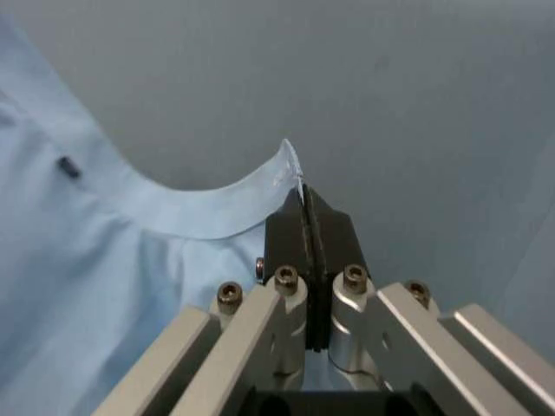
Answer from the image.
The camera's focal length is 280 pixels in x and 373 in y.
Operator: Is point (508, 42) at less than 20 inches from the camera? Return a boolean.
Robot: True
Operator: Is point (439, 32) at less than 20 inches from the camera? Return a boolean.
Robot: True
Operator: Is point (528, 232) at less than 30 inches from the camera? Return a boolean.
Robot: True
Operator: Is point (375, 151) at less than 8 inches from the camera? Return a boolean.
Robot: False
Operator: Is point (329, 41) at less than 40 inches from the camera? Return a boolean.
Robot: True
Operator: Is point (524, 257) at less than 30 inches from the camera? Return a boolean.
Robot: True
